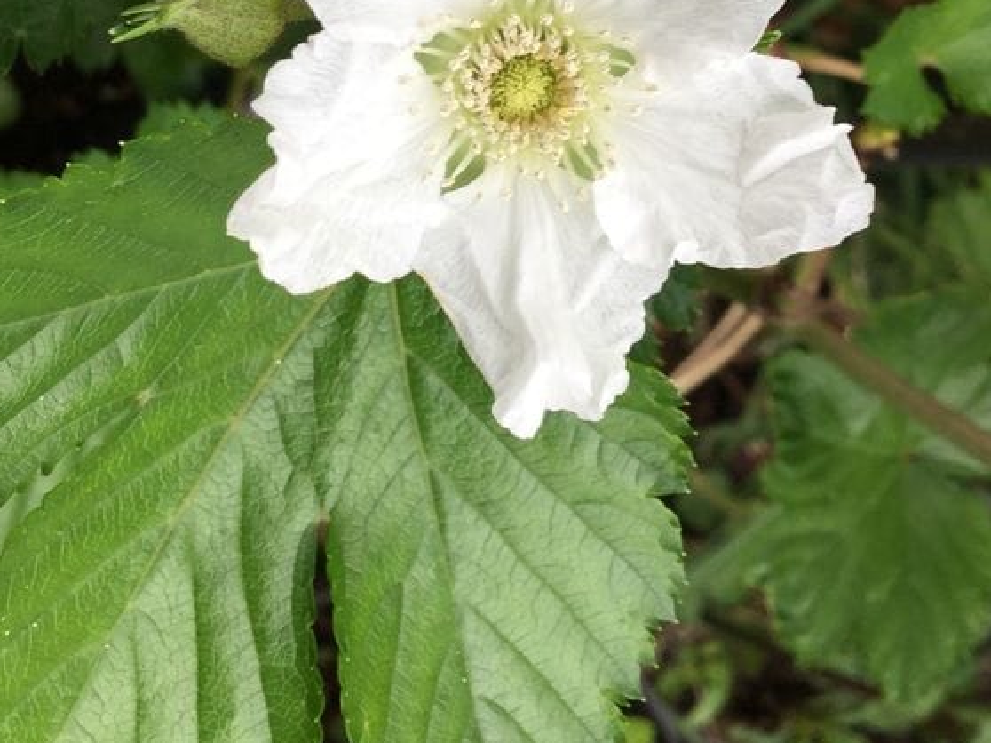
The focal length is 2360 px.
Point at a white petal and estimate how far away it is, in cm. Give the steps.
Location: (730, 169)
Edge pixels: (594, 185), (855, 157)
Span in pixels = √((855 - 594)² + (185 - 157)²) = 262 px
Physical span ≈ 2.6 cm
Distance = focal length × physical span / span in pixels = 2360 × 2.6 / 262 = 23.4 cm
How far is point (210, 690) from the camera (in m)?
0.25
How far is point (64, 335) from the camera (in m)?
0.24
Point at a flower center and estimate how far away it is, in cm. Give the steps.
Location: (523, 89)
Edge pixels: (418, 52), (601, 116)
Span in pixels = √((601 - 418)² + (116 - 52)²) = 194 px
Physical span ≈ 2.1 cm
Distance = focal length × physical span / span in pixels = 2360 × 2.1 / 194 = 25.5 cm
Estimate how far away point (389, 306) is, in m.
0.26
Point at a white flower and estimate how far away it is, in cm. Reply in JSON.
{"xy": [537, 100], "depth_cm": 24.8}
